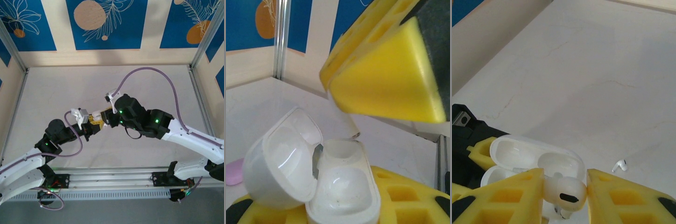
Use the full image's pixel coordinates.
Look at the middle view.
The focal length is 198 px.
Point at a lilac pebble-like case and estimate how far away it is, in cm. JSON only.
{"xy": [231, 172], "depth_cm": 36.2}
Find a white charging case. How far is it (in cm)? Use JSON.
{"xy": [341, 186], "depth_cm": 5.9}
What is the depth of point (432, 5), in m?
0.050
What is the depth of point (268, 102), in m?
0.667
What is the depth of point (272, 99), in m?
0.690
